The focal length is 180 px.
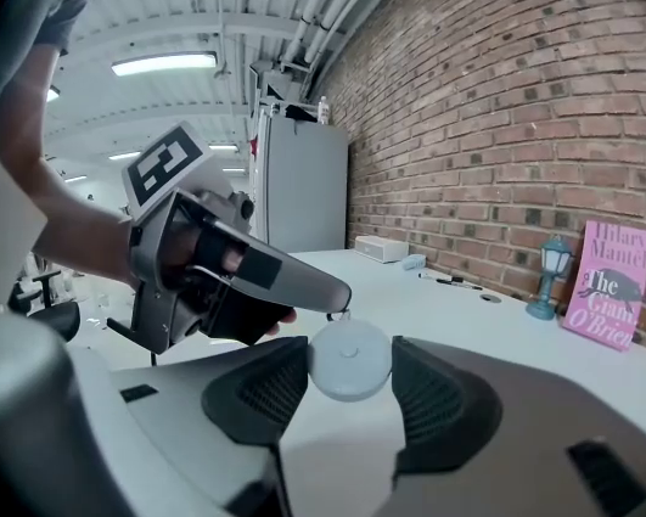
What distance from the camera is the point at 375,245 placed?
2.463ft

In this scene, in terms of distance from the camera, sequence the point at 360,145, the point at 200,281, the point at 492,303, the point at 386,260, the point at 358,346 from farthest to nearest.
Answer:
1. the point at 360,145
2. the point at 386,260
3. the point at 492,303
4. the point at 200,281
5. the point at 358,346

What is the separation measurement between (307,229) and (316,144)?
0.51 m

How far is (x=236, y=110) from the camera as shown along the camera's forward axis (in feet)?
8.14

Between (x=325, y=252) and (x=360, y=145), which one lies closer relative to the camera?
(x=325, y=252)

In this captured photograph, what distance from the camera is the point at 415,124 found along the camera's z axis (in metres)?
0.61

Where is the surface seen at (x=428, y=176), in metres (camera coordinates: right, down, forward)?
(0.403, -0.316, 0.598)

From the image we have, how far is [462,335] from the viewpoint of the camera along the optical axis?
0.25 metres

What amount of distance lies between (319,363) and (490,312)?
42.8 cm

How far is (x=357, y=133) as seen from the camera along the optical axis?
1.04 m

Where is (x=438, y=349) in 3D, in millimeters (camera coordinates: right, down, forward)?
(51, 43, 69)

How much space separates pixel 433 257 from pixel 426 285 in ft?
0.68

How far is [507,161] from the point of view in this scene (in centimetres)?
31.6

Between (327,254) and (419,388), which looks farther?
(327,254)

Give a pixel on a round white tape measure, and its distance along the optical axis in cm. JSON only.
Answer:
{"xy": [347, 361], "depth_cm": 9.1}

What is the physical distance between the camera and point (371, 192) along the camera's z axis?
3.191 feet

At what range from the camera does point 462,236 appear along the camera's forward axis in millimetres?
496
